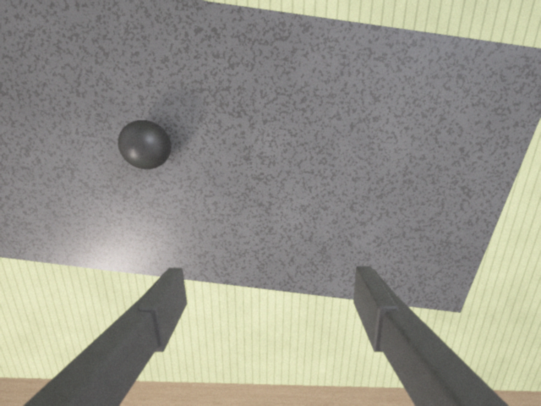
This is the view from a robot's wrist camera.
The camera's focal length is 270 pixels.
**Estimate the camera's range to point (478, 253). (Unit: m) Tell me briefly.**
Roughly 0.265 m from the viewpoint.

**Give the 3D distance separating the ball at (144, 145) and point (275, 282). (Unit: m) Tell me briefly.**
Somewhere around 0.180 m.

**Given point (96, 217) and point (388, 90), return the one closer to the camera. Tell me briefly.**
Point (388, 90) is nearer the lens.

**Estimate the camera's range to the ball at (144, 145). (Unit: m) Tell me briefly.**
0.202 m, roughly.

